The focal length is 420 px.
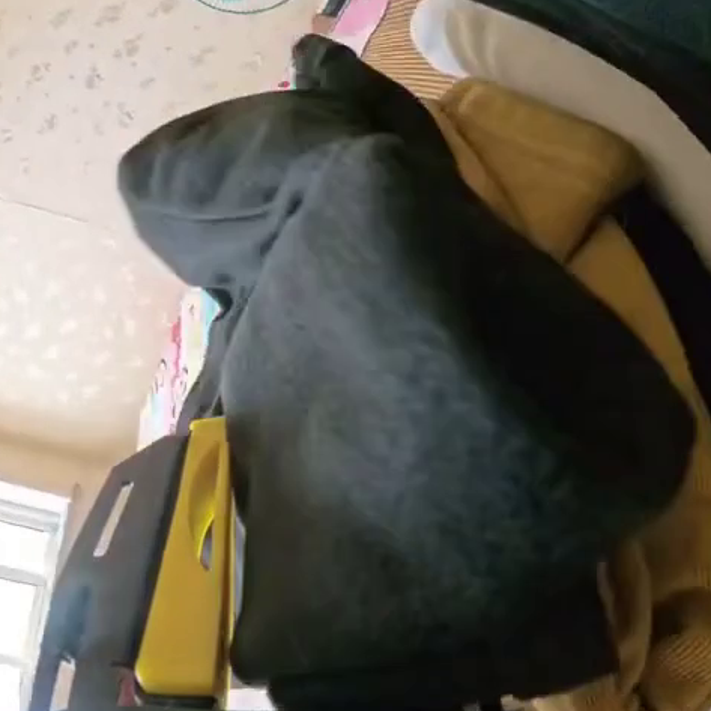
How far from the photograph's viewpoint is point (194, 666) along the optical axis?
1.92 inches

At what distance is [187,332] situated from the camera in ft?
4.97

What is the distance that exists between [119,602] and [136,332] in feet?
6.89

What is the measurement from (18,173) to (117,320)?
83.4cm

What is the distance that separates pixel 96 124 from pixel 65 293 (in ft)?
2.62

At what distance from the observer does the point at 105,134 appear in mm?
1305

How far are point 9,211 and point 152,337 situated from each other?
2.992 feet

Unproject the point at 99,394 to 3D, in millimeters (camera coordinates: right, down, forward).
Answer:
(-1387, 175, 1996)

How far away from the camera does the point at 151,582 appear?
5.9cm

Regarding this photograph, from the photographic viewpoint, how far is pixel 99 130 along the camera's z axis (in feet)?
4.21

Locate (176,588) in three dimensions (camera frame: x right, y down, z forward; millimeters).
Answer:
(-30, 40, 60)

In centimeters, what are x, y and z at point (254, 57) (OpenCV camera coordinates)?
(-29.7, -109.8, 132.2)

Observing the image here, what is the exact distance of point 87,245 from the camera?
60.87 inches

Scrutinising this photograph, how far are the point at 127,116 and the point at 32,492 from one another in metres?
1.90

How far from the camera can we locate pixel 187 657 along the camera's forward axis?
0.163 feet

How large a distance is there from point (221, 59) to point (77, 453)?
2171 mm

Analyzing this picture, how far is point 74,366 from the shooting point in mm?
1850

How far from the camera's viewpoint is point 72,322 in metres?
1.72
